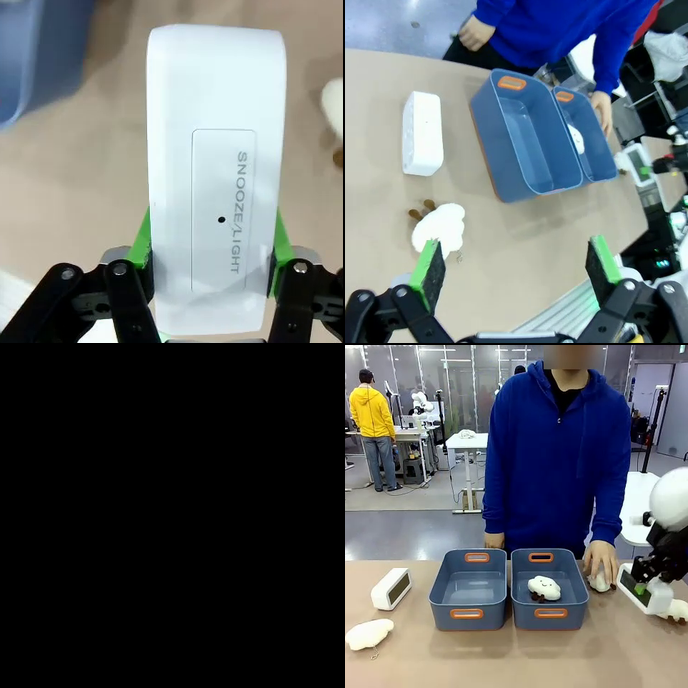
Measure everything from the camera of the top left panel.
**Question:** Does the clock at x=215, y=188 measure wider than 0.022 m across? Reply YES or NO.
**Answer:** YES.

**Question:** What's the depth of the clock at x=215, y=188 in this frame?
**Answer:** ~4.3 in.

